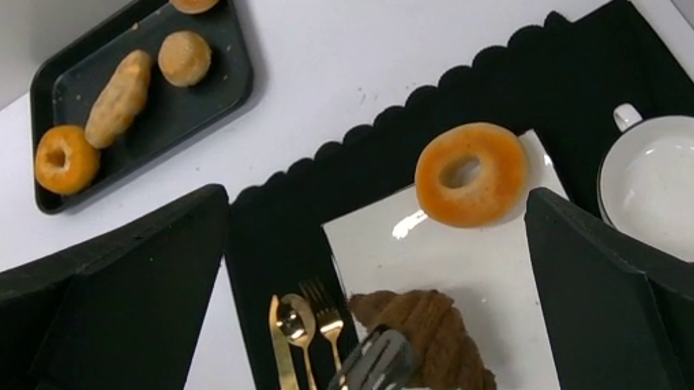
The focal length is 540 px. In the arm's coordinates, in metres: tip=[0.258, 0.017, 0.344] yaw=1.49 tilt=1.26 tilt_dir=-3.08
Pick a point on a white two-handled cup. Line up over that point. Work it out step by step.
White two-handled cup: at (681, 182)
Going straight down, the gripper lands at: (555, 285)
Offset right in the image ≈ 0.100 m
Offset up in the image ≈ 0.069 m
Image right, in the arm's axes = (cos(yaw), sin(yaw)) = (cos(1.49), sin(1.49)) = (0.081, 0.997)
Image up, in the arm's axes = (-sin(yaw), cos(yaw)) = (-0.997, 0.081)
Move = offset right · image right + offset up · image up = 0.100 · (0.081, 0.997) + 0.069 · (-0.997, 0.081) = (-0.061, 0.105) m
New position = tip + move = (0.258, 0.017) + (-0.061, 0.105) = (0.197, 0.122) m
Length of the move = √((-0.061)² + 0.105²) = 0.121 m
Lined up before the move (within 0.02 m)? 0.121 ≥ 0.02, so no
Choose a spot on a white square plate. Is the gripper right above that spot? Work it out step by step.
White square plate: at (387, 247)
Going straight down, the gripper lands at: (555, 285)
Offset right in the image ≈ -0.141 m
Offset up in the image ≈ 0.036 m
Image right, in the arm's axes = (cos(yaw), sin(yaw)) = (cos(1.49), sin(1.49)) = (0.081, 0.997)
Image up, in the arm's axes = (-sin(yaw), cos(yaw)) = (-0.997, 0.081)
Move = offset right · image right + offset up · image up = -0.141 · (0.081, 0.997) + 0.036 · (-0.997, 0.081) = (-0.047, -0.138) m
New position = tip + move = (0.258, 0.017) + (-0.047, -0.138) = (0.211, -0.121) m
Length of the move = √((-0.047)² + (-0.138)²) = 0.146 m
Lined up (within 0.02 m)? 0.146 ≥ 0.02, so no
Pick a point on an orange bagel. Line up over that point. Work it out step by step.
Orange bagel: at (472, 169)
Going straight down, the gripper lands at: (555, 285)
Offset right in the image ≈ -0.052 m
Offset up in the image ≈ 0.090 m
Image right, in the arm's axes = (cos(yaw), sin(yaw)) = (cos(1.49), sin(1.49)) = (0.081, 0.997)
Image up, in the arm's axes = (-sin(yaw), cos(yaw)) = (-0.997, 0.081)
Move = offset right · image right + offset up · image up = -0.052 · (0.081, 0.997) + 0.090 · (-0.997, 0.081) = (-0.094, -0.045) m
New position = tip + move = (0.258, 0.017) + (-0.094, -0.045) = (0.164, -0.028) m
Length of the move = √((-0.094)² + (-0.045)²) = 0.104 m
Lined up before the move (within 0.02 m)? 0.104 ≥ 0.02, so no
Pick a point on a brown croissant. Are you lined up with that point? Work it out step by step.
Brown croissant: at (424, 315)
Going straight down, the gripper lands at: (555, 285)
Offset right in the image ≈ -0.085 m
Offset up in the image ≈ -0.024 m
Image right, in the arm's axes = (cos(yaw), sin(yaw)) = (cos(1.49), sin(1.49)) = (0.081, 0.997)
Image up, in the arm's axes = (-sin(yaw), cos(yaw)) = (-0.997, 0.081)
Move = offset right · image right + offset up · image up = -0.085 · (0.081, 0.997) + (-0.024) · (-0.997, 0.081) = (0.017, -0.087) m
New position = tip + move = (0.258, 0.017) + (0.017, -0.087) = (0.275, -0.070) m
Length of the move = √(0.017² + (-0.087)²) = 0.089 m
Lined up (within 0.02 m)? 0.089 ≥ 0.02, so no
